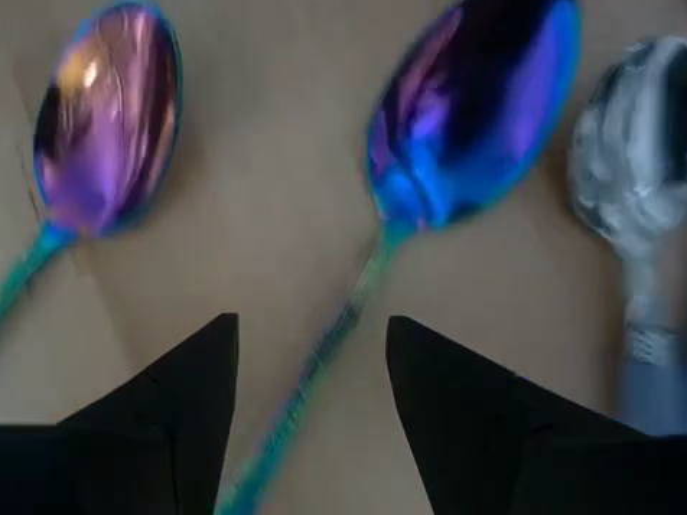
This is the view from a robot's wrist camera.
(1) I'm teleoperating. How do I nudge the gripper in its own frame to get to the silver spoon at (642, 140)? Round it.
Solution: It's 3 inches to the right, 2 inches up and 1 inch forward.
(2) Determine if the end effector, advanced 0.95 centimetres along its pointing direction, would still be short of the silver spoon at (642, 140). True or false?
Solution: True
